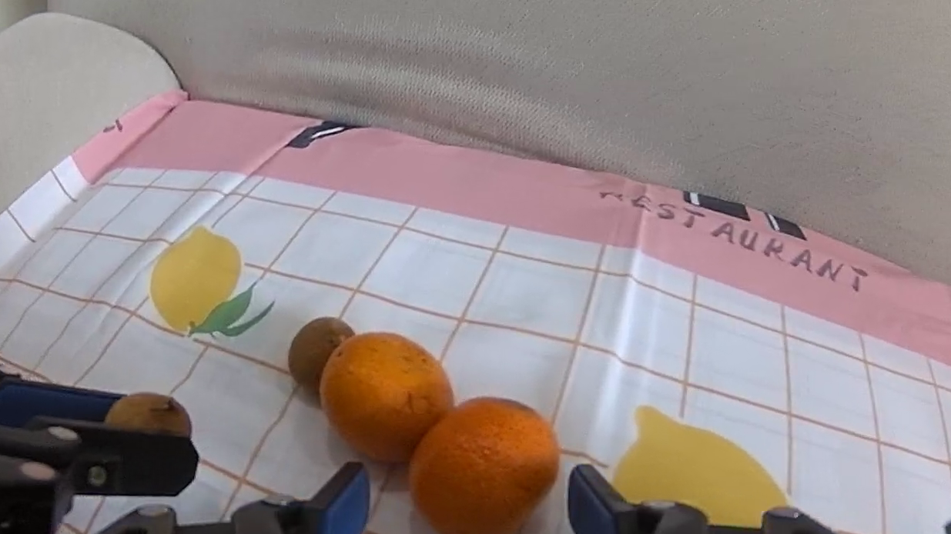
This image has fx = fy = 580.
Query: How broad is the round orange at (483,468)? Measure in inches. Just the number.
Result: 1.5
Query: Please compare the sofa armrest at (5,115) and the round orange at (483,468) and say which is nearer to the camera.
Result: round orange
